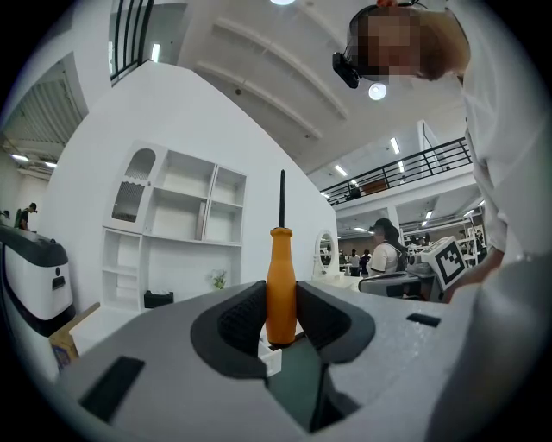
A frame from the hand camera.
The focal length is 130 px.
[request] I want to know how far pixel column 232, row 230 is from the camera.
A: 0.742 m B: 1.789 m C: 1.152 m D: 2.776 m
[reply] C
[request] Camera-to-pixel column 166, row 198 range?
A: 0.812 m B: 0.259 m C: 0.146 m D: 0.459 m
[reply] A
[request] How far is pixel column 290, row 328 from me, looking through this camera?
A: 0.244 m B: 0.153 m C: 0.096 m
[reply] C
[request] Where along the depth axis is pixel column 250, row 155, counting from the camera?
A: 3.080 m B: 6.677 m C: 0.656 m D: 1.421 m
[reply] D
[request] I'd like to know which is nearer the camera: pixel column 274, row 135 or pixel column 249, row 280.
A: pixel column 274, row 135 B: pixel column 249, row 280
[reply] B
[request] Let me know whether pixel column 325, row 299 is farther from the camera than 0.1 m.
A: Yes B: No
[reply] B
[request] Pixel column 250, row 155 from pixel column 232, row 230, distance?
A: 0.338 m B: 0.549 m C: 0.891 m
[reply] C
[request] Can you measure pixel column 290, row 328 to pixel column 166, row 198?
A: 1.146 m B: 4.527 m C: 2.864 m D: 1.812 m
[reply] A
